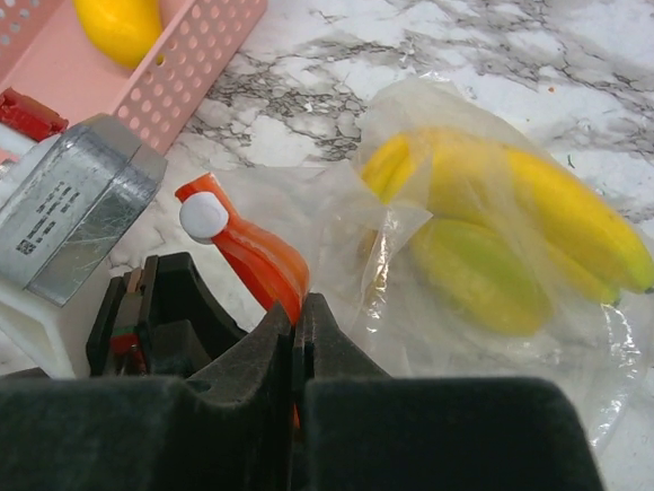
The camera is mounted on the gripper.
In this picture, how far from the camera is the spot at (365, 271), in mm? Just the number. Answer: 315
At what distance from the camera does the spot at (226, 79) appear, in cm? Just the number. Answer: 37.7
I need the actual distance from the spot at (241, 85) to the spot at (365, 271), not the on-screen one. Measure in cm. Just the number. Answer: 19.3
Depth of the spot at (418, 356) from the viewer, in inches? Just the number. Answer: 12.1
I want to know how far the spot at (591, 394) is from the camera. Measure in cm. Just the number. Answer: 28.4
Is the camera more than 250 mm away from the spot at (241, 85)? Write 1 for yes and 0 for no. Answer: 1
